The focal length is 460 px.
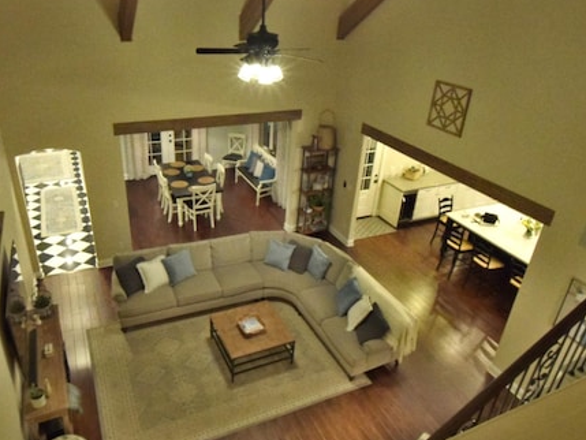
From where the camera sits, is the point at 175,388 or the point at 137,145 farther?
the point at 137,145

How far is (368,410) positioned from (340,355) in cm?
69

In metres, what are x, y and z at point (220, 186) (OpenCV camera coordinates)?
(-1.52, -0.69, 9.49)

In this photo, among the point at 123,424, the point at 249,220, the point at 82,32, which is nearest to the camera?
the point at 123,424

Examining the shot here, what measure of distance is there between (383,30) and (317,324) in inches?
170

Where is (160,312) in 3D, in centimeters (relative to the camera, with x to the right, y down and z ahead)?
(-180, 125, 616)

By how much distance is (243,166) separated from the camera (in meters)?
11.0

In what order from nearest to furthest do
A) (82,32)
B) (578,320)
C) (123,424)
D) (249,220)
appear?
(578,320) → (123,424) → (82,32) → (249,220)

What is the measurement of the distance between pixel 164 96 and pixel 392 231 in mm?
4994

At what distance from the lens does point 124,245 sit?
7549 mm

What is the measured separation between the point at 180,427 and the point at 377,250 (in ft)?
15.9

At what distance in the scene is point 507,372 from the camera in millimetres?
2428

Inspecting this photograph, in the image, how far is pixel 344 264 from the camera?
22.0 feet

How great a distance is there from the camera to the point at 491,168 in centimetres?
563

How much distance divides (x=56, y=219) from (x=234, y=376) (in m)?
5.53

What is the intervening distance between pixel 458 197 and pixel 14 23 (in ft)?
26.8

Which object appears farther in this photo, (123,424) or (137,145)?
(137,145)

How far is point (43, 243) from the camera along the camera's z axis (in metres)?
7.98

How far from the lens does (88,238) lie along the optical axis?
8.21 m

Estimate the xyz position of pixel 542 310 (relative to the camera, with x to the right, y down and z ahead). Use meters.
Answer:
(2.74, 1.00, 5.34)

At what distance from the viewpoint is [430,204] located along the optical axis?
943 cm

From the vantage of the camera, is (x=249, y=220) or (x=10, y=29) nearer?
(x=10, y=29)

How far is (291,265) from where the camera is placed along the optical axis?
692 cm
